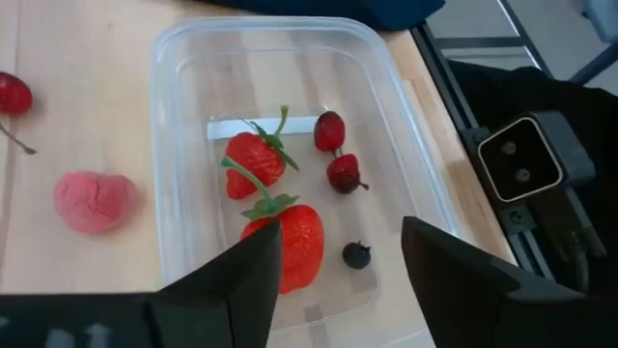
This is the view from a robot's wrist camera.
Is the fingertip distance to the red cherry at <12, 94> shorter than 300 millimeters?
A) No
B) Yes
B
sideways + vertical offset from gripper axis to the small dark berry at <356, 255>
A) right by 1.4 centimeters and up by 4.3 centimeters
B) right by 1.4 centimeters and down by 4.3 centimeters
B
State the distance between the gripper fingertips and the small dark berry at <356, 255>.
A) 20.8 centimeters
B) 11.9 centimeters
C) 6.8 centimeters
C
